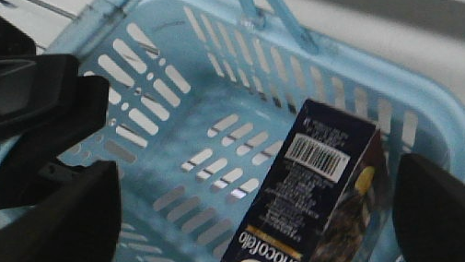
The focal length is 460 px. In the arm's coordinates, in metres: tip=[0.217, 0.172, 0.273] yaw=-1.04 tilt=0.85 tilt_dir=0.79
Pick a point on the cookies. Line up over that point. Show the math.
Cookies: pixel (316, 195)
Going straight down, the gripper lands at: (317, 239)
Offset right in the picture ≈ 0.001 m
Offset up in the picture ≈ 0.020 m
Picture right, in the arm's axes = (cos(yaw), sin(yaw)) = (cos(-1.04), sin(-1.04)) = (0.506, -0.862)
Picture up, in the arm's axes = (-sin(yaw), cos(yaw)) = (0.862, 0.506)
Move = offset right × picture right + offset up × picture up = 0.001 × (0.506, -0.862) + 0.020 × (0.862, 0.506) = (0.018, 0.009) m
Goal = tip + move = (0.217, 0.172) + (0.018, 0.009) = (0.235, 0.181) m
Length of the move = √(0.018² + 0.009²) = 0.02012 m
Already lined up (within 0.02 m)? 0.02012 ≥ 0.02, so no
